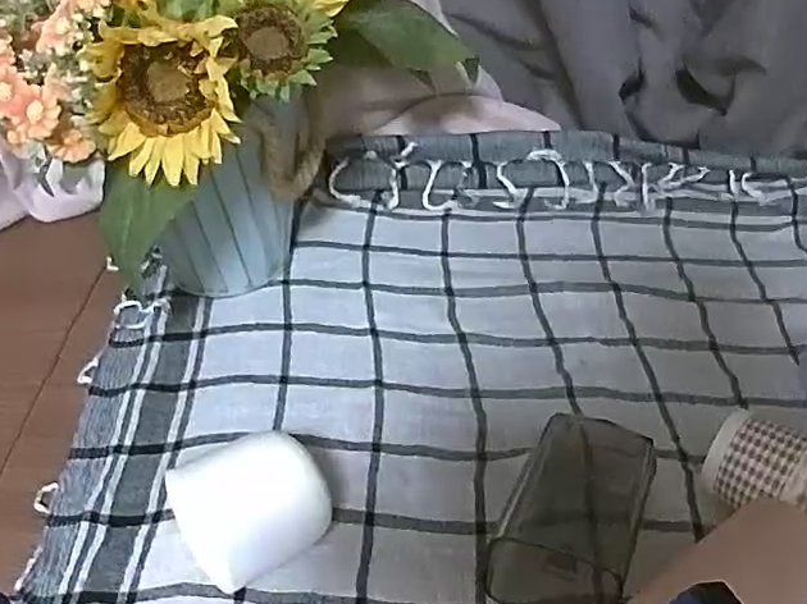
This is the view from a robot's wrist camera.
The depth at the checked paper cup at 799,477 is 344 mm.
The Euclidean distance from the pink cup at 760,562 to the sunflower pot at 223,234 measures 400 mm.
Depth comparison of the white cup at 251,509 and the sunflower pot: the farther is the sunflower pot.
The breadth of the white cup at 251,509 is about 76 mm.
